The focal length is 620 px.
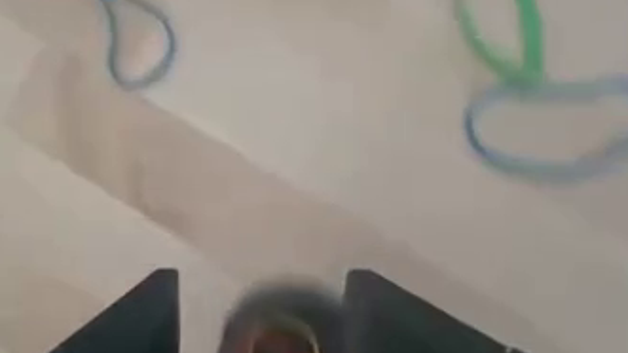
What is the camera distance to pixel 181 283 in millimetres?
275

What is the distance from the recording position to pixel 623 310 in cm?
27.0

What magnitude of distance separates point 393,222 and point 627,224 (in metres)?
0.091

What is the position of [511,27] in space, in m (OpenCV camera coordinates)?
(0.082, -0.064, 0.288)

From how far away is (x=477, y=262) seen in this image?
0.899ft

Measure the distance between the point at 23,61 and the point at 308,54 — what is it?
0.141m

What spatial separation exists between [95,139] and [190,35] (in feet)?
0.221

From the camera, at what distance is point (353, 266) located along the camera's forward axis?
275mm

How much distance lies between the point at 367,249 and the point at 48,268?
0.488ft

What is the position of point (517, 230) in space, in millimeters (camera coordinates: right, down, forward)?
(82, 23, 276)

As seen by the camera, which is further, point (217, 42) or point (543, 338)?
point (217, 42)

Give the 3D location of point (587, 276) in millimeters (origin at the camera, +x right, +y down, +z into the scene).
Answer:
(109, 41, 273)

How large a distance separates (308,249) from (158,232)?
69mm

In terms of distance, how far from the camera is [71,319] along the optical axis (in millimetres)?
273

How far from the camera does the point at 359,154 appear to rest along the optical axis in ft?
0.924

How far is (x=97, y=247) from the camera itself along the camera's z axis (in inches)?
10.94

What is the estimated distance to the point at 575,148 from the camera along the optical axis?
28.0 centimetres

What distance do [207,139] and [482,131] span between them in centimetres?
12.0

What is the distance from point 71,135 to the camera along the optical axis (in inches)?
11.25
